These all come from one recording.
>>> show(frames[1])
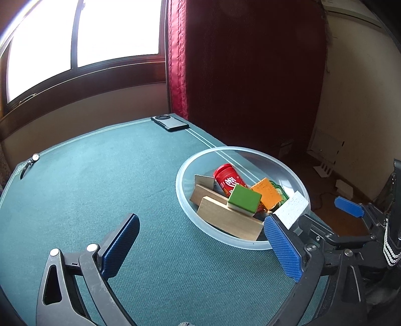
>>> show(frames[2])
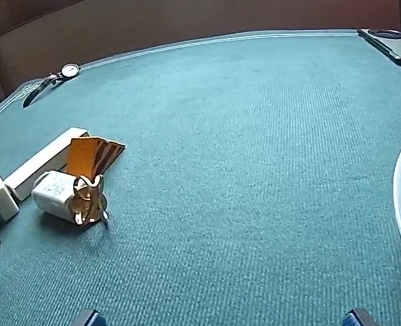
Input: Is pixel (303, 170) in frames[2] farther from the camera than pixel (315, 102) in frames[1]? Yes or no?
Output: no
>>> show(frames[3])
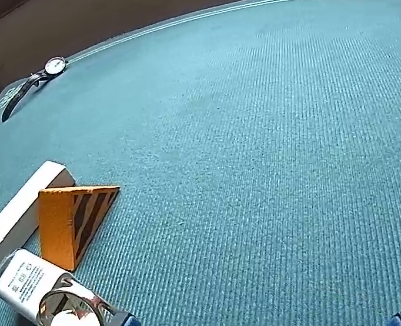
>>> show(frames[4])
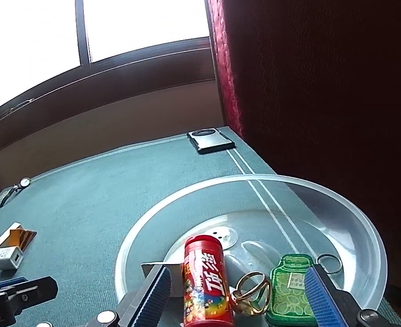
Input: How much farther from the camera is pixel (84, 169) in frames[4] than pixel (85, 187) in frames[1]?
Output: 30.1 cm
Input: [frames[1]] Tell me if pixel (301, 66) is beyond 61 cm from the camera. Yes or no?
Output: yes
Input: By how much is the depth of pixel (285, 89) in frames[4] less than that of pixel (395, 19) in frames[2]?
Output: 8.5 cm
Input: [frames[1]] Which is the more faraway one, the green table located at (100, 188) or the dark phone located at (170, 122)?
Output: the dark phone
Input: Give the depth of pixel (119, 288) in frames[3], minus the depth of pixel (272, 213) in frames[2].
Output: -4.4 cm
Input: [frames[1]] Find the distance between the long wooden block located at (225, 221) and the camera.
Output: about 19.0 cm
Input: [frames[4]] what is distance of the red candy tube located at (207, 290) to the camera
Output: about 14.9 cm
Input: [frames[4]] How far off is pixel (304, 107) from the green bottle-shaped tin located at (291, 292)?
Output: about 50.5 cm
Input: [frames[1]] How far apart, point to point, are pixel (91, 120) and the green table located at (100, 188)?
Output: about 51.9 cm
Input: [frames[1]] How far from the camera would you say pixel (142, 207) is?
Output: about 22.4 cm
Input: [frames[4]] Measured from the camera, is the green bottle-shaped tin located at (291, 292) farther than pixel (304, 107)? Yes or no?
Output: no
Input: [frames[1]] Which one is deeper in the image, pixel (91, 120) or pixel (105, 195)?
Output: pixel (91, 120)
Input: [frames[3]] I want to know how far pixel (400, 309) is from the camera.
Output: about 10.8 cm
